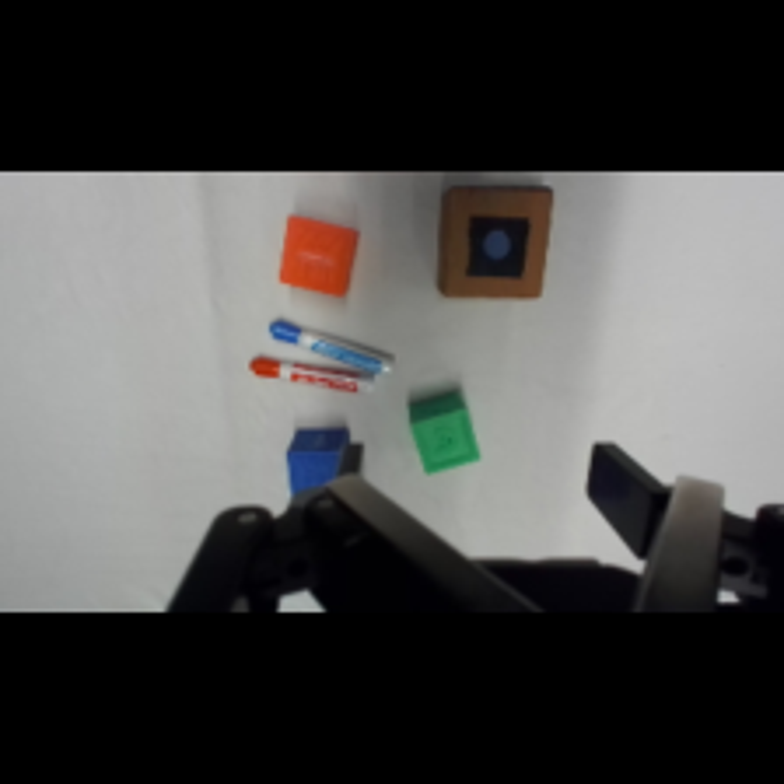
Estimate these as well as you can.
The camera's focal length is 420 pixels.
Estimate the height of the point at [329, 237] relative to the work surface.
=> It's 0.049 m up.
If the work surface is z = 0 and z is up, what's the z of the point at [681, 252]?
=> It's 0.000 m up.
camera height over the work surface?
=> It's 0.424 m up.
